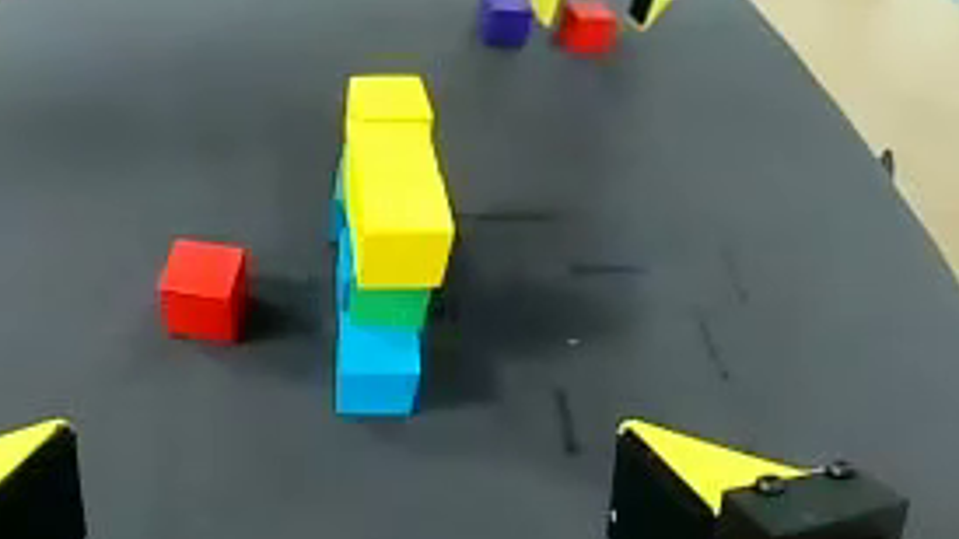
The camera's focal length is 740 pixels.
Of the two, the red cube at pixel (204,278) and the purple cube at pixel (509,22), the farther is the purple cube.
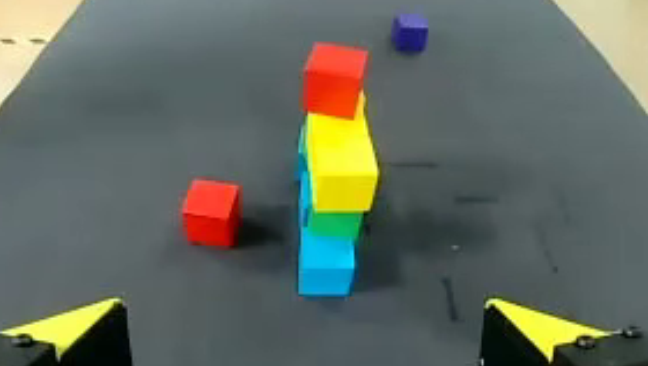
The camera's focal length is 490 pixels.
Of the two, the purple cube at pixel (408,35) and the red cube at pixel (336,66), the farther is the purple cube.
